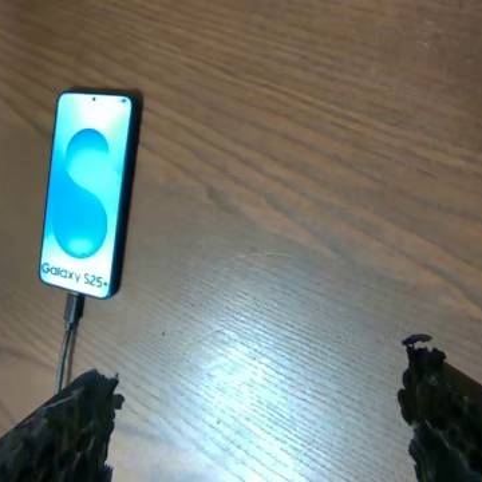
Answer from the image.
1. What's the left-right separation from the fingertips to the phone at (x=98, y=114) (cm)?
left 11.0cm
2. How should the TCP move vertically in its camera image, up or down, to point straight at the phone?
up
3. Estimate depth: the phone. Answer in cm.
33.0cm
